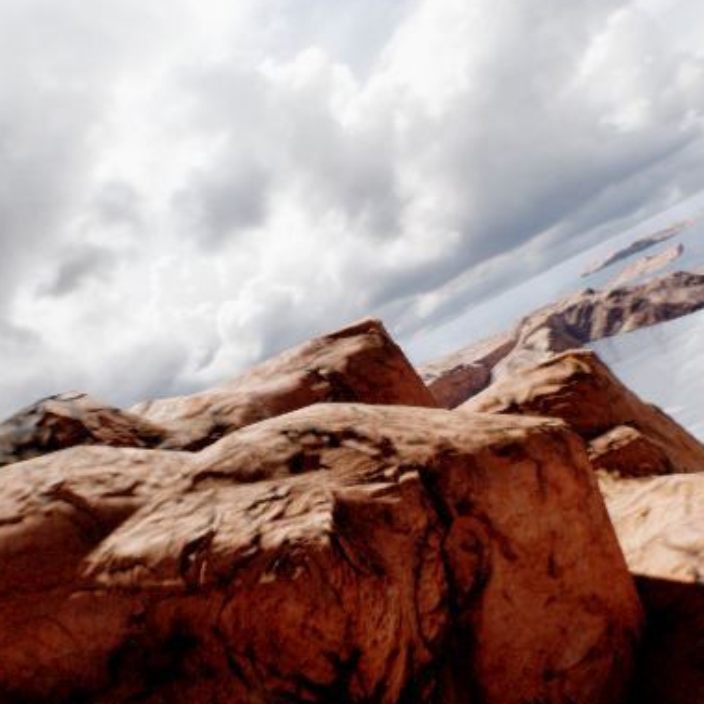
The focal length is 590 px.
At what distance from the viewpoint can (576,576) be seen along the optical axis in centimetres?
1854

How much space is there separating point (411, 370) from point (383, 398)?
292 cm

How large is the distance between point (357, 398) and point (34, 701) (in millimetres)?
16166

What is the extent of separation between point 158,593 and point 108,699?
227cm

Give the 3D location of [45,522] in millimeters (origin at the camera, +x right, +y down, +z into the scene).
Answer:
(-7933, 4483, 14531)

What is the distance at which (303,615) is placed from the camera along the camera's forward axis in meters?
12.3

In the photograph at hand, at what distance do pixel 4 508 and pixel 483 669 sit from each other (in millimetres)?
13801

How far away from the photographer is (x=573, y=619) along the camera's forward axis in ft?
59.0

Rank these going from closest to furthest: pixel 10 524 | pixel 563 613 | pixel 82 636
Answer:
1. pixel 82 636
2. pixel 10 524
3. pixel 563 613

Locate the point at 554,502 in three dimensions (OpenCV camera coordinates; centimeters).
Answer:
(647, 499, 1943)

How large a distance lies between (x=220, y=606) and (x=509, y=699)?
29.9 feet

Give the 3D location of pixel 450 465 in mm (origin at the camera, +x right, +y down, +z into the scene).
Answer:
(2913, 3537, 17995)

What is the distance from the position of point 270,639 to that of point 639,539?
1752 cm

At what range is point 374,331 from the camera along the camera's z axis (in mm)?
29343

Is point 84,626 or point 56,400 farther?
point 56,400

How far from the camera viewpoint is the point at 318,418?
63.9 ft

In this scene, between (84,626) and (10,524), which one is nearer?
(84,626)

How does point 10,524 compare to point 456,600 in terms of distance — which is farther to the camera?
point 456,600

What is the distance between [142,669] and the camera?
476 inches

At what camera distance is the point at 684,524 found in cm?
2257

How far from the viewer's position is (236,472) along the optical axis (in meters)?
16.8

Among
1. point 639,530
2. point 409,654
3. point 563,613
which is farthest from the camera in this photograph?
point 639,530

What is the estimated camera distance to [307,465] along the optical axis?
16971 millimetres
